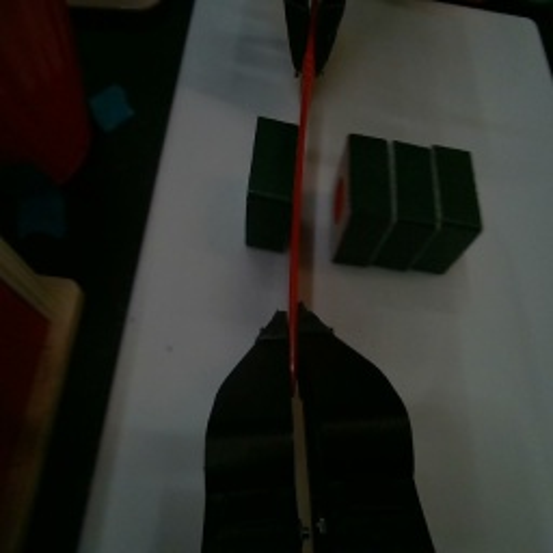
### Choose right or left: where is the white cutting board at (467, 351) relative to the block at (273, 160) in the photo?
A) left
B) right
B

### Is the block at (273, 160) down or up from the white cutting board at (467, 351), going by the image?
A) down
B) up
B

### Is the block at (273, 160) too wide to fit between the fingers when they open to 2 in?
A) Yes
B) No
B

